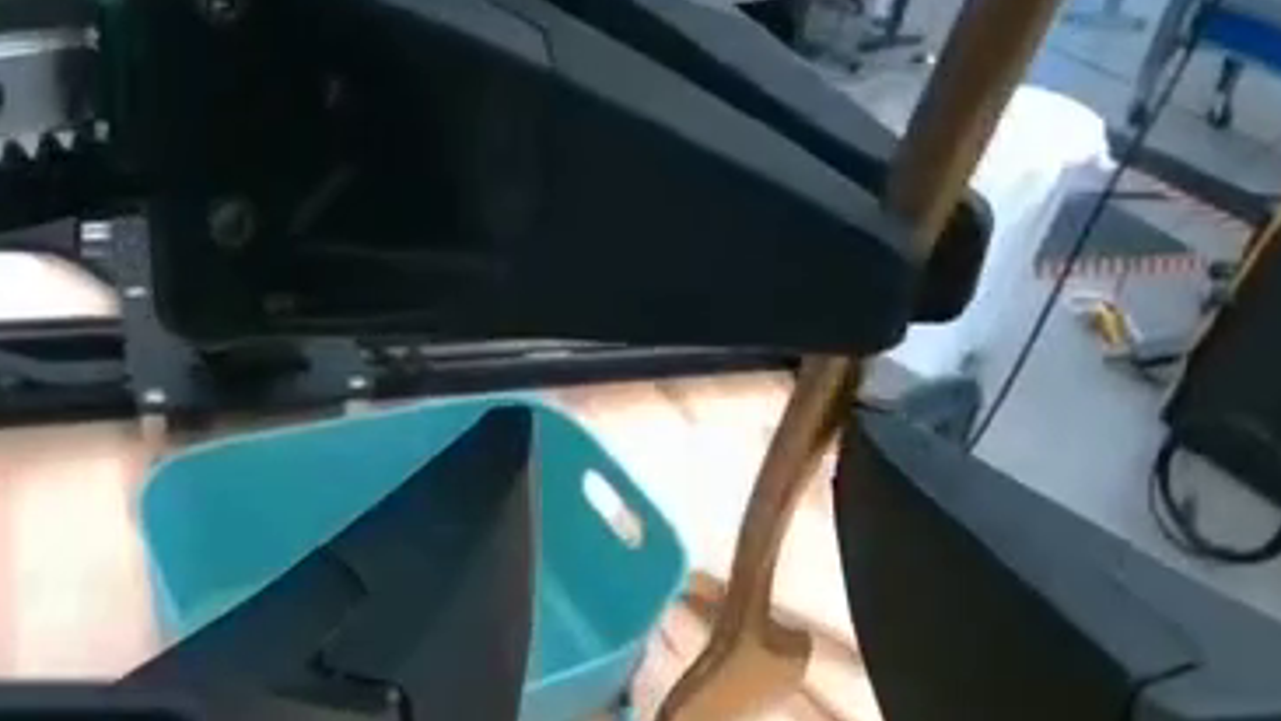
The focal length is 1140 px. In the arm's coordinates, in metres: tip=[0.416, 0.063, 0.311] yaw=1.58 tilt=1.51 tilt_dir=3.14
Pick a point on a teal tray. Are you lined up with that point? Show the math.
Teal tray: pixel (253, 495)
Where the gripper would land if lowered vertically: (703, 444)
Offset right in the image: about -0.113 m
Offset up in the image: about 0.310 m (measured parallel to the ground, though from here the point appears below the landing spot)
Image right, in the arm's axes = (cos(yaw), sin(yaw)) = (cos(1.58), sin(1.58)) = (-0.009, 1.000)
Image up, in the arm's axes = (-sin(yaw), cos(yaw)) = (-1.000, -0.009)
Move = offset right * image right + offset up * image up = -0.113 * (-0.009, 1.000) + 0.310 * (-1.000, -0.009) = (-0.309, -0.116) m
Target = tip + move = (0.416, 0.063) + (-0.309, -0.116) = (0.107, -0.053) m
Distance to move = sqrt((-0.309)^2 + (-0.116)^2) = 0.330 m
Lined up (within 0.02 m)? 0.330 >= 0.02, so no
